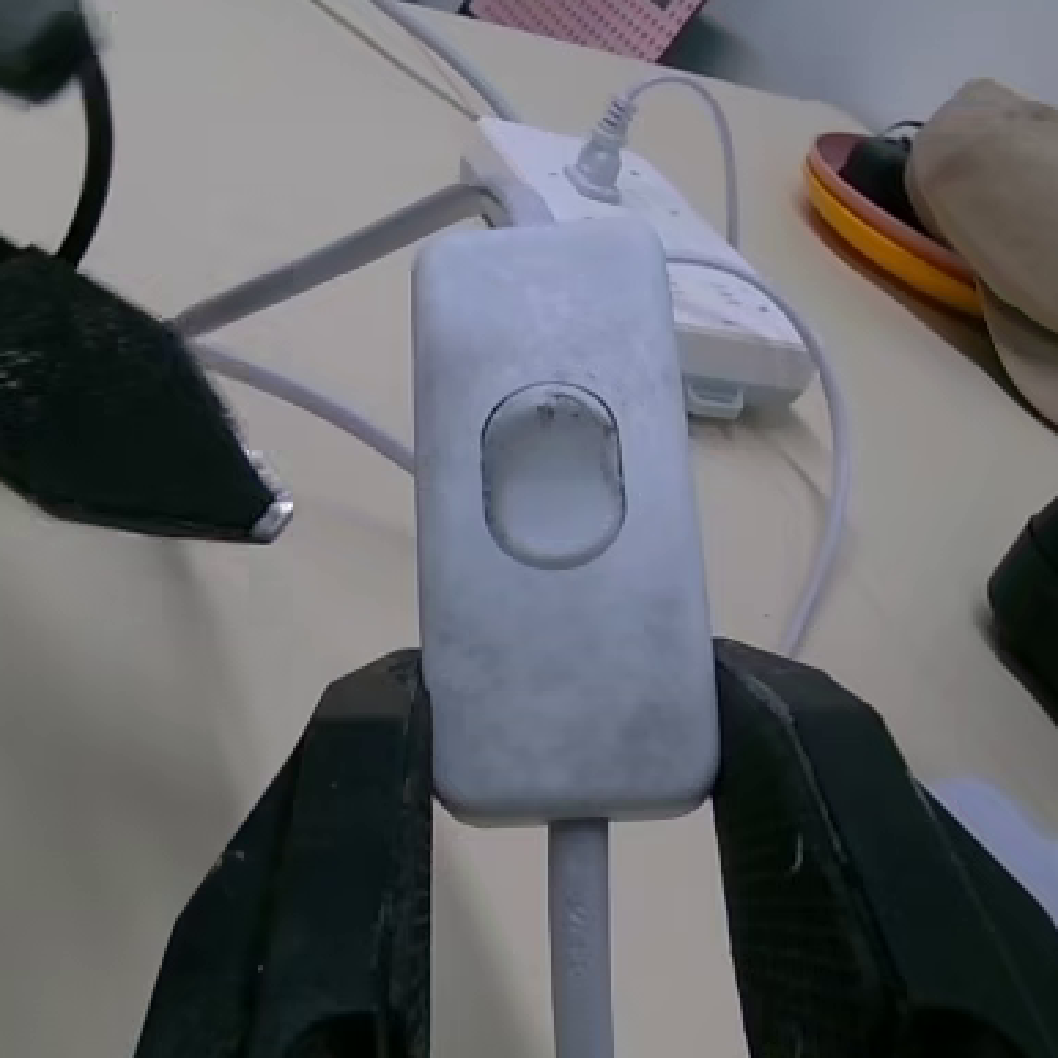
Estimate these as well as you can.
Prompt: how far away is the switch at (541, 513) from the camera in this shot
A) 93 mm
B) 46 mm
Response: A

